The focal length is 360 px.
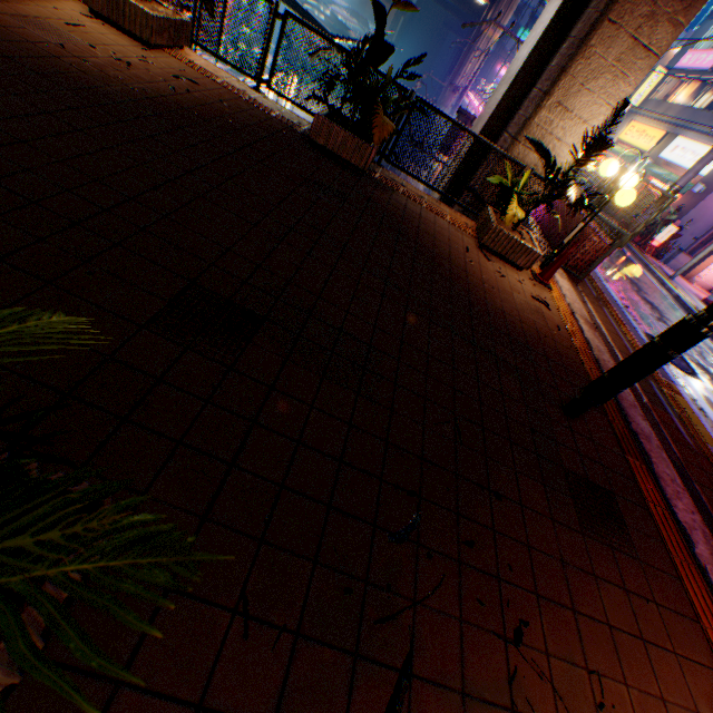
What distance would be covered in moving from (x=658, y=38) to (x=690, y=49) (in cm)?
3134

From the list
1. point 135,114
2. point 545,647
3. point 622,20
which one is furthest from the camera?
point 622,20

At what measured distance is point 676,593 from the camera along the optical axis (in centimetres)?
278

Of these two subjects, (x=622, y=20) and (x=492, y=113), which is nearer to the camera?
(x=622, y=20)

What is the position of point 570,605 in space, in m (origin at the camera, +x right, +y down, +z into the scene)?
(1.37, 1.59, 2.27)

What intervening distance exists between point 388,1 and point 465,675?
1989 inches

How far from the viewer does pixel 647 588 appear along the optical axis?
267 centimetres

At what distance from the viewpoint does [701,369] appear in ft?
30.8

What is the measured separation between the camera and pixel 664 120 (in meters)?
24.0

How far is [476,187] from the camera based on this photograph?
767 centimetres

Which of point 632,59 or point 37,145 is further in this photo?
point 632,59

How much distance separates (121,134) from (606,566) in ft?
18.6

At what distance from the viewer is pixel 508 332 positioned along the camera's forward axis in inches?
179

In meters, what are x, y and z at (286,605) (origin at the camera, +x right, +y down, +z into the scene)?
(-0.31, 1.11, 1.60)

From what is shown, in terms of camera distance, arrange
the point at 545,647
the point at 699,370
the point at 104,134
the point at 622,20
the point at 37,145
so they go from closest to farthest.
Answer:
the point at 545,647 → the point at 37,145 → the point at 104,134 → the point at 622,20 → the point at 699,370

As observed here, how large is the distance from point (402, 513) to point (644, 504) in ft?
9.11

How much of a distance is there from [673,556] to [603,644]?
1476 mm

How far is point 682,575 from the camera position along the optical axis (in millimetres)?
2939

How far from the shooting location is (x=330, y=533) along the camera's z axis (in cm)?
189

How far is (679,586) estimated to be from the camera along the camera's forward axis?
285cm

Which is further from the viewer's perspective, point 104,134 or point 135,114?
point 135,114

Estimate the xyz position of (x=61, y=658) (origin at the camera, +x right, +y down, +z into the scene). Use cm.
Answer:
(-100, 103, 121)

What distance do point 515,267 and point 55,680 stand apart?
23.2 ft
